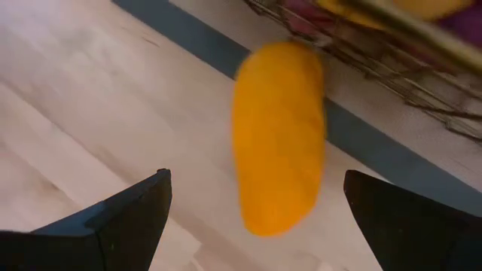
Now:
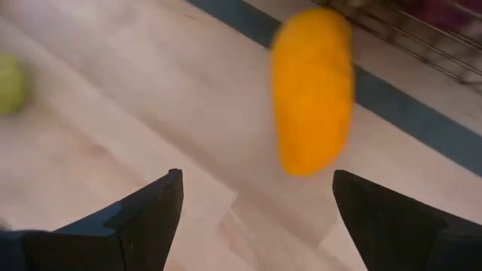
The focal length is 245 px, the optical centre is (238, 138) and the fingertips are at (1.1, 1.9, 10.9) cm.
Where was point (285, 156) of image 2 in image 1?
[245, 216]
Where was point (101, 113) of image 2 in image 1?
[51, 146]
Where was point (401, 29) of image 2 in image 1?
[384, 63]
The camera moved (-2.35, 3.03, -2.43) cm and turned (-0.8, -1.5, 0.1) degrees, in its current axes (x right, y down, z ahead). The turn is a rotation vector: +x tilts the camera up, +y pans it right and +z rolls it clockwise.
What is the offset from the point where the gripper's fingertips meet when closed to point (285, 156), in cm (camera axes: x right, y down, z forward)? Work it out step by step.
Same point in image 1: (245, 216)
Lens distortion: small
Without the rotation = (245, 216) rotated by (0.8, 1.5, -0.1) degrees = (252, 212)
Disparity in y = 212 - 156 = 56 px
Pixels from centre = 212 - 138 = 74 px
Depth = (focal length * move down - pixels from centre * move ahead) / disparity = (245 * 3.03 - 74 * (-2.43)) / 56 = (742.35 - (-179.82)) / 56 = 922.17 / 56 = 16.5 cm
Right of the camera = (x - centre x) * depth / focal length = (285 - 238) * 16.5 / 245 = 3.2 cm
Down from the camera = (y - centre y) * depth / focal length = (156 - 138) * 16.5 / 245 = 1.2 cm
Offset = (right, down, depth) - fingertips = (3.2, 1.2, 16.5) - (1.1, 1.9, 10.9) = (2.1, -0.7, 5.6) cm
Is that point where the fingertips would close? no
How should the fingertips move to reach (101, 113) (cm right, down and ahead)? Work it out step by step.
Same point in image 1: (51, 146)
Lens distortion: small
Without the rotation = (51, 146) rotated by (0.8, 1.5, -0.1) degrees = (61, 143)
Disparity in x = 61 - 101 = -40 px
Pixels from centre = 61 - 238 = -177 px
Depth = (focal length * move right - pixels from centre * move ahead) / disparity = (245 * (-2.35) - (-177) * (-2.43)) / (-40) = (-575.75 - 430.11) / (-40) = -1005.86 / (-40) = 25.1 cm
Right of the camera = (x - centre x) * depth / focal length = (101 - 238) * 25.1 / 245 = -14.0 cm
Down from the camera = (y - centre y) * depth / focal length = (113 - 138) * 25.1 / 245 = -2.6 cm
Offset = (right, down, depth) - fingertips = (-14.0, -2.6, 25.1) - (1.1, 1.9, 10.9) = (-15.1, -4.5, 14.2) cm
Is that point where the fingertips would close? no
